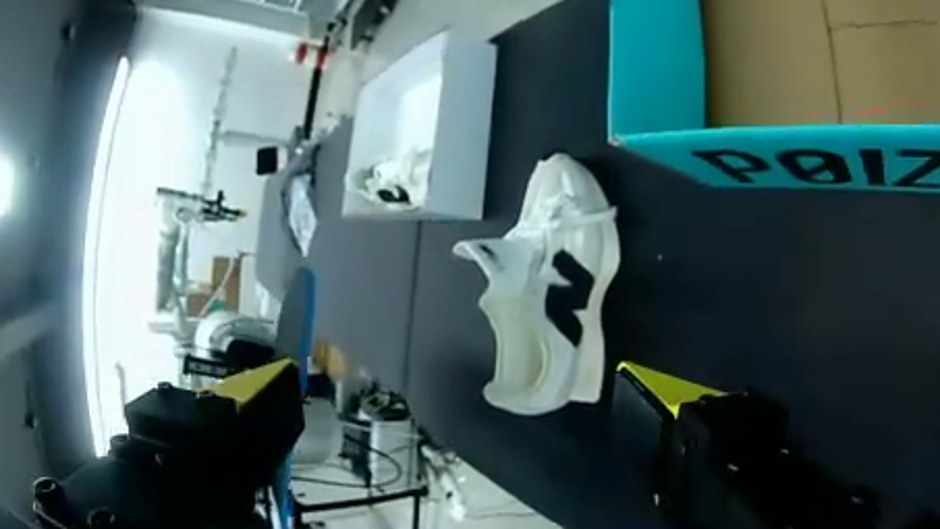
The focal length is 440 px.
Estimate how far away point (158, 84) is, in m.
3.94
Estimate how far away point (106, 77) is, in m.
3.47
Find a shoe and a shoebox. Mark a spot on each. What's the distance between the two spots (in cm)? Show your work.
Shoe: at (550, 270), depth ≈ 43.2 cm
Shoebox: at (795, 7), depth ≈ 28.0 cm
Difference across the image ≈ 32.6 cm
Depth difference = 43.2 - 28.0 = 15.2 cm
Distance = √(difference across the image² + depth difference²) = √(32.6² + 15.2²) = 36.0 cm
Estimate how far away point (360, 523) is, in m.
2.72
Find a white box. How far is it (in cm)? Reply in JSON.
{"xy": [449, 115], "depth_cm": 63.7}
